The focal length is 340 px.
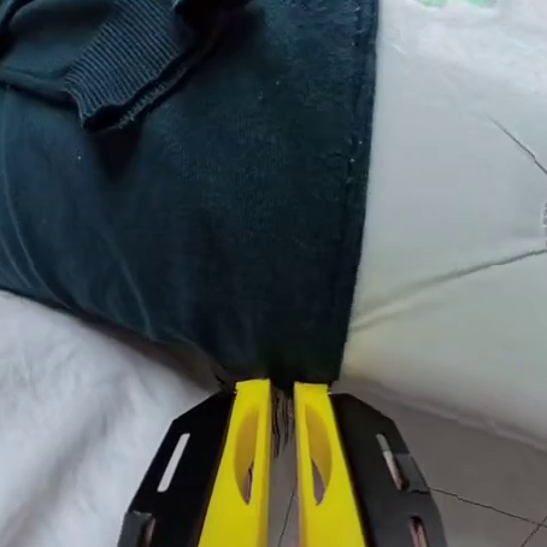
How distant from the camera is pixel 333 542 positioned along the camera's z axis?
53mm

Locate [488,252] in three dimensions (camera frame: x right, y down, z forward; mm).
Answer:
(67, -11, 98)

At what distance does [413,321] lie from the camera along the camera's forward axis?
4.37 inches

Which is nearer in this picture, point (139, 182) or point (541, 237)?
point (541, 237)

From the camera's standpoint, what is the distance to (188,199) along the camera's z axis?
138 millimetres

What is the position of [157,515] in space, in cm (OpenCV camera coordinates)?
(-2.7, 5.2, 5.9)

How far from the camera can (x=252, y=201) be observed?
4.98 inches

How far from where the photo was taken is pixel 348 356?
12.4 cm

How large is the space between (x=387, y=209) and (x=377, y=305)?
0.033 m

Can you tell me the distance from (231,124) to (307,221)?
0.156 feet

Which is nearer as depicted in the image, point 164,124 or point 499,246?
point 499,246

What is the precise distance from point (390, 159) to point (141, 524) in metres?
0.126

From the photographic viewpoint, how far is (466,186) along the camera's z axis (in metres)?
0.100

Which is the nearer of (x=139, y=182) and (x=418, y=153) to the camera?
(x=418, y=153)

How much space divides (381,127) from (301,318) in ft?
0.239

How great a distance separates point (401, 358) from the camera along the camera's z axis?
0.115m

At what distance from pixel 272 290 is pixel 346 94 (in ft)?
0.242

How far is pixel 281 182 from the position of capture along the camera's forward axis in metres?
0.121

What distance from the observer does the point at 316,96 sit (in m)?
0.113

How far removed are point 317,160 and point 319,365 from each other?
7.4 centimetres

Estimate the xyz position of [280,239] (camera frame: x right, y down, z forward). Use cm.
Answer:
(0.2, -1.2, 12.4)
